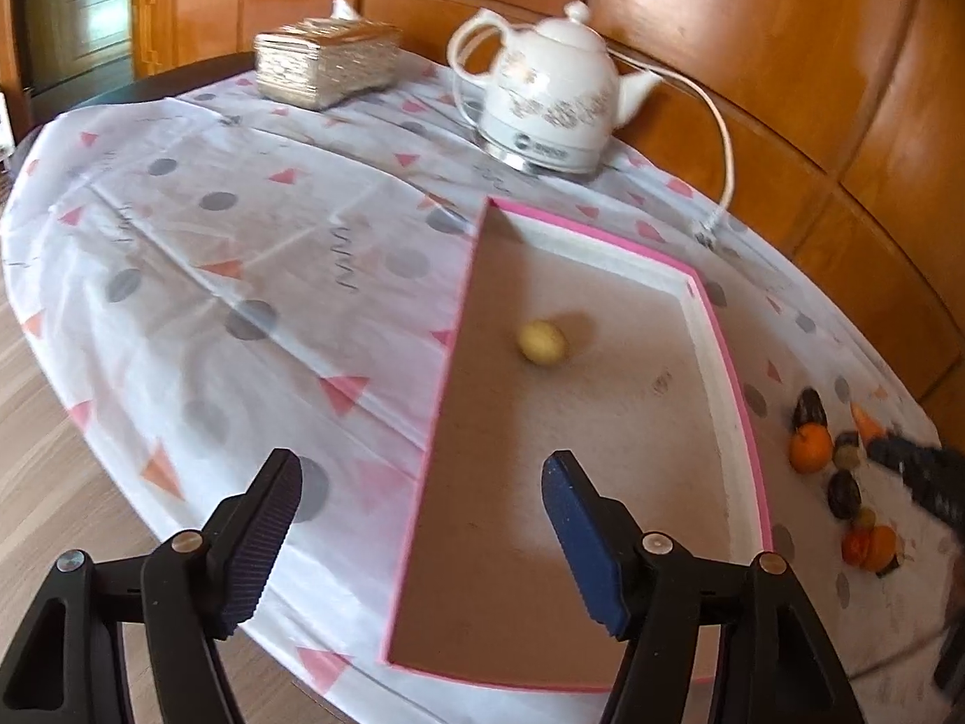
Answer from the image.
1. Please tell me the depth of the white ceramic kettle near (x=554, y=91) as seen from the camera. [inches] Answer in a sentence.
Along the camera's viewing axis, the white ceramic kettle near (x=554, y=91) is 13.9 in out.
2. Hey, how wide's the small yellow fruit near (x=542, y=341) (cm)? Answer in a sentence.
The true width of the small yellow fruit near (x=542, y=341) is 2.5 cm.
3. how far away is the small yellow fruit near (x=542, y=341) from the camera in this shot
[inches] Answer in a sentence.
The z-distance from the camera to the small yellow fruit near (x=542, y=341) is 8.8 in.
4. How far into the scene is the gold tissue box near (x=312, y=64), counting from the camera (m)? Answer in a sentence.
The estimated depth of the gold tissue box near (x=312, y=64) from the camera is 0.407 m.
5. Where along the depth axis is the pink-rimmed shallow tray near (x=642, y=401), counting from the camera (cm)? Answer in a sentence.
The pink-rimmed shallow tray near (x=642, y=401) appears at a camera distance of 23.3 cm.
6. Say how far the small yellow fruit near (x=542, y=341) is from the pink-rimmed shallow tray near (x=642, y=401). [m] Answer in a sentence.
The pink-rimmed shallow tray near (x=642, y=401) lies at a distance from the small yellow fruit near (x=542, y=341) of about 0.078 m.
